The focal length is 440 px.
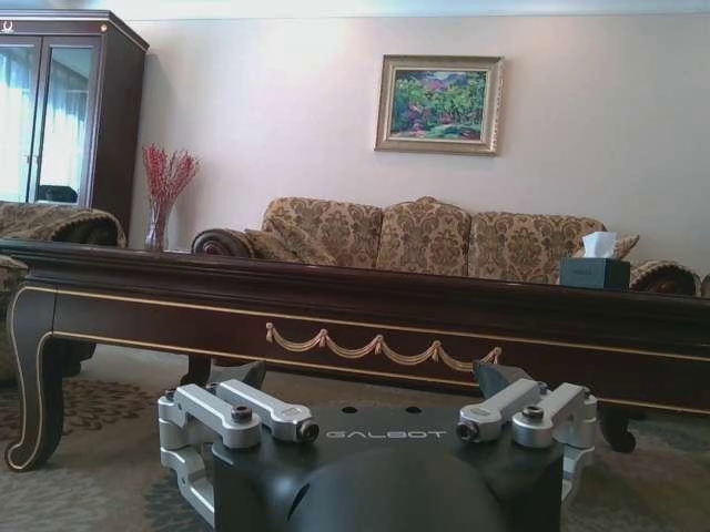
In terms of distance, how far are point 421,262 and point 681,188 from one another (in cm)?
170.0

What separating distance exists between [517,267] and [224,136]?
2.22m

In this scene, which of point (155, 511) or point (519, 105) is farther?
point (519, 105)

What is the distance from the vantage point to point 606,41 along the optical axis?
109.01 inches

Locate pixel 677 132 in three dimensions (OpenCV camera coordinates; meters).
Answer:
(2.049, -0.858, 2.681)

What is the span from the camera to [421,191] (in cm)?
293.9

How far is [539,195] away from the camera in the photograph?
9.208 feet

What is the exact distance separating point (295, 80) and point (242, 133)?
54.1 cm

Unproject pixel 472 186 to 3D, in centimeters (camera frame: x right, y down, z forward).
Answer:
(81.7, -55.2, 288.4)

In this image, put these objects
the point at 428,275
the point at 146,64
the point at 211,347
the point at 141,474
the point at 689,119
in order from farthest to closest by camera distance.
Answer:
the point at 146,64 → the point at 689,119 → the point at 141,474 → the point at 211,347 → the point at 428,275

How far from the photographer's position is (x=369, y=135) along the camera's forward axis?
9.856 ft

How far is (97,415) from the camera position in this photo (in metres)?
1.33

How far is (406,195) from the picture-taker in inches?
116.29

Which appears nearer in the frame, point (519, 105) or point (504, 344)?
point (504, 344)

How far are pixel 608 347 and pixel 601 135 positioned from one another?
2.50 m

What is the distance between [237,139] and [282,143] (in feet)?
1.12

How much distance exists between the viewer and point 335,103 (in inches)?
120.14

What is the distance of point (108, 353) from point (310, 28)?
2.53 meters

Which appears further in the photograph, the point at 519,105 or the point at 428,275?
the point at 519,105

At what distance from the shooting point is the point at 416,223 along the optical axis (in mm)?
2648

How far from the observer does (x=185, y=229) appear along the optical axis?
3.20 meters

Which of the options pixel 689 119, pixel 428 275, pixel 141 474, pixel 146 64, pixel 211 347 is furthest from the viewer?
pixel 146 64

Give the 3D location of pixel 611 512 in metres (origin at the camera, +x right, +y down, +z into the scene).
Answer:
(0.617, 0.572, 1.010)
